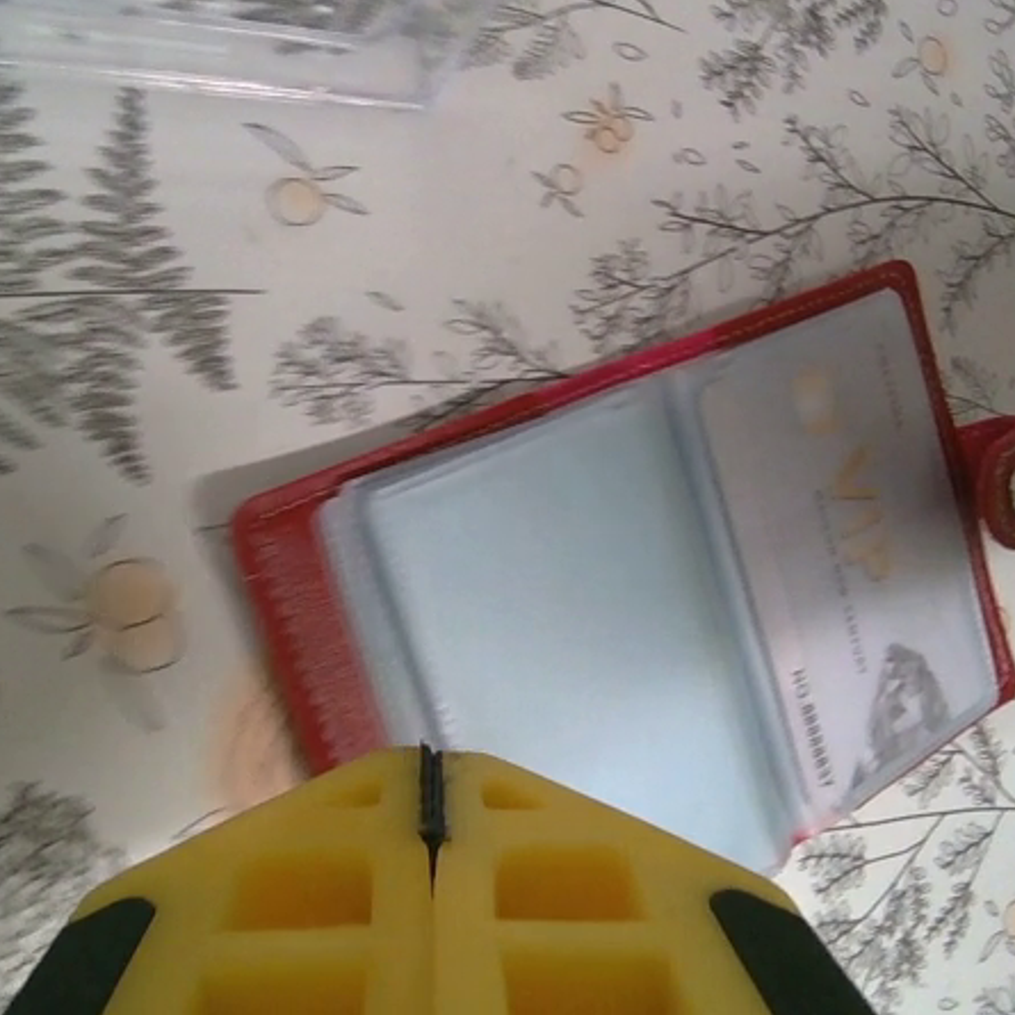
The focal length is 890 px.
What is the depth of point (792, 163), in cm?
18.5
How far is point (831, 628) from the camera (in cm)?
17.2
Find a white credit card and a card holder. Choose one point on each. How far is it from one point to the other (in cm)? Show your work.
White credit card: at (819, 425), depth ≈ 17.2 cm
Card holder: at (630, 582), depth ≈ 15.4 cm
Gap across the image ≈ 5.0 cm
Depth gap = 17.2 - 15.4 = 1.8 cm
Straight-line distance = √(gap across the image² + depth gap²) = √(5.0² + 1.8²) = 5.3 cm
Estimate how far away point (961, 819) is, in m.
0.200
